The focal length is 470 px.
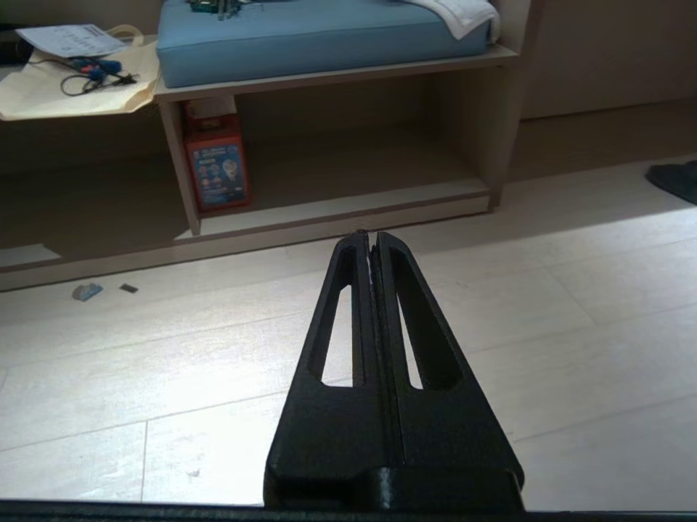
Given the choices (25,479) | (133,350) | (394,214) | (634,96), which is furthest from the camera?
(634,96)

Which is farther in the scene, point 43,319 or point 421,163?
point 421,163

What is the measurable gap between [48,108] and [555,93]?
1.636 metres

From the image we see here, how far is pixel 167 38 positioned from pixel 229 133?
270 mm

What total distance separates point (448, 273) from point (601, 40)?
1.169 m

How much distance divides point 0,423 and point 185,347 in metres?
0.345

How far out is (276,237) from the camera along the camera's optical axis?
3.936 feet

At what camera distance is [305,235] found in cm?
122.2

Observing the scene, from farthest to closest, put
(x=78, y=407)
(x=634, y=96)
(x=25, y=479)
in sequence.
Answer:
(x=634, y=96) > (x=78, y=407) > (x=25, y=479)

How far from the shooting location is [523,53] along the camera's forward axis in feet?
3.564

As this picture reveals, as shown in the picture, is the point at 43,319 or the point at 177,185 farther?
the point at 177,185

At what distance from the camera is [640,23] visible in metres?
1.693

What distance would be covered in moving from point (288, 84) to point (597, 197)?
96.9 cm

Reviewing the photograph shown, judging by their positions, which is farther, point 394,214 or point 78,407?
point 394,214

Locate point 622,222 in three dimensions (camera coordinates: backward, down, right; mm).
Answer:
(-1313, -104, 745)

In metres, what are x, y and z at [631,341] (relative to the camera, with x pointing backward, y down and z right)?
(-0.985, 0.164, 0.578)

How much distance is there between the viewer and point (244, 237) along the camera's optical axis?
1.174 metres

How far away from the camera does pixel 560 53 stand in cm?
168.2

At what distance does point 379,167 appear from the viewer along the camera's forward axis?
1.399 meters

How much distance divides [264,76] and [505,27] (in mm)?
577

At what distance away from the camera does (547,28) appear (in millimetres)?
1609

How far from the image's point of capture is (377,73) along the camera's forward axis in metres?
1.029

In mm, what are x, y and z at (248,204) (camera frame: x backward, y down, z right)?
(-1243, -149, -263)
